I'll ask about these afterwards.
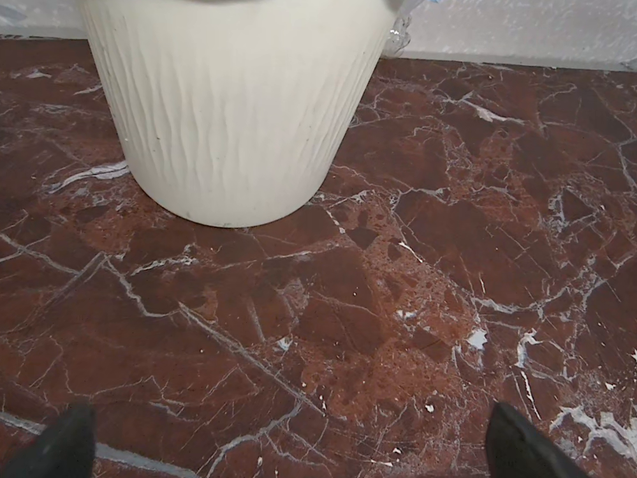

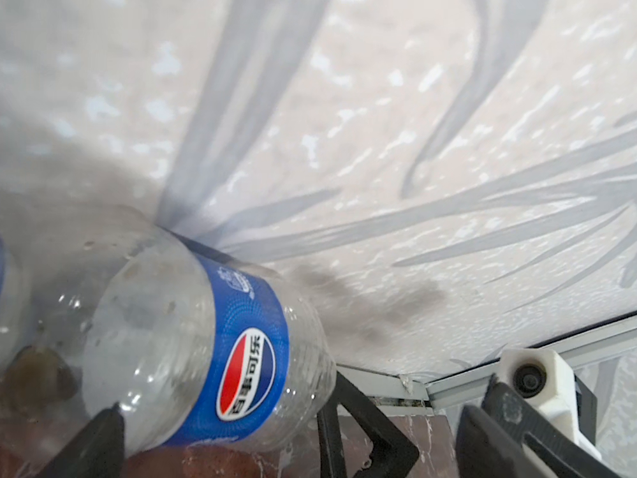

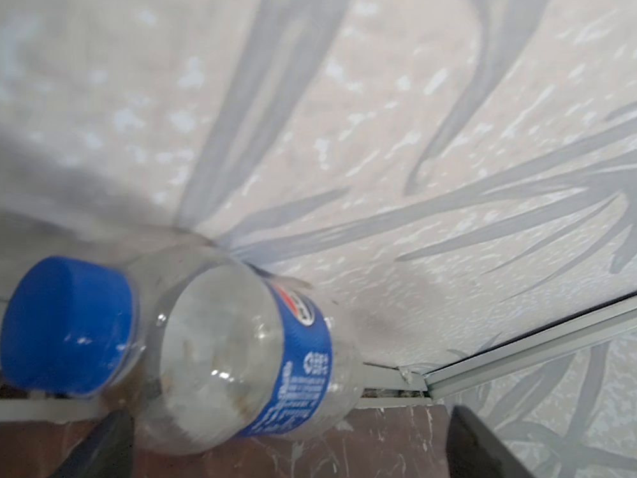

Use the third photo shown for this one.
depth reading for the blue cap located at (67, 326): 9.6 cm
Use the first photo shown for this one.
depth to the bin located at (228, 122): 27.3 cm
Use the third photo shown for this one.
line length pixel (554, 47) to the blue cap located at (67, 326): 15.3 cm
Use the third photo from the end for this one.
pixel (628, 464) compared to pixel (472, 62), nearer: Pixel (628, 464)
